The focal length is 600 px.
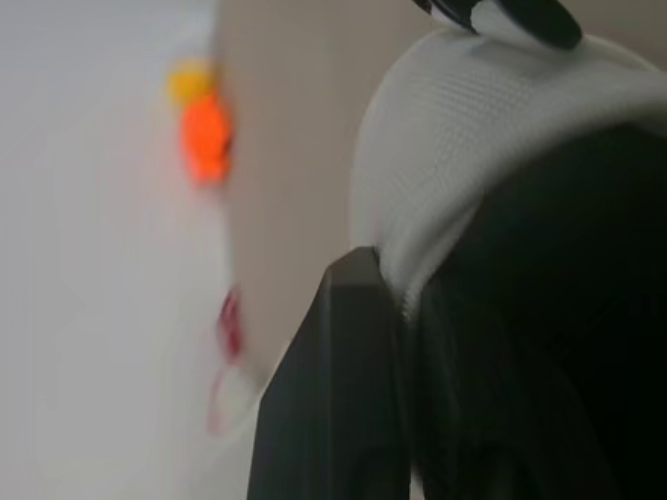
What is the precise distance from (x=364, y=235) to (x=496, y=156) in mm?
26

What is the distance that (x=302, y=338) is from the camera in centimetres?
7.2

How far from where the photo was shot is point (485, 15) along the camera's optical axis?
3.70 inches

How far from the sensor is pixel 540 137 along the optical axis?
7.4 cm

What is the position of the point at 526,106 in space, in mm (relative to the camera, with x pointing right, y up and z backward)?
(25, 19, -78)

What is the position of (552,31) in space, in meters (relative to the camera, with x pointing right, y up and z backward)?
(0.033, 0.033, -0.088)

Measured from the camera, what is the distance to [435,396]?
0.224 ft

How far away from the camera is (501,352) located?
6.6cm

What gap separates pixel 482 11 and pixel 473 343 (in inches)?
2.23

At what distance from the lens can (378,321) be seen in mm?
72

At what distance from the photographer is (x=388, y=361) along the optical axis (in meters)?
0.068

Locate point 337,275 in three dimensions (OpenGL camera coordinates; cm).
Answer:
(0.0, -0.3, -7.7)

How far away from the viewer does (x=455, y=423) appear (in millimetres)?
62

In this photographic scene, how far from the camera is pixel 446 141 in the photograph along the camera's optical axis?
0.084m
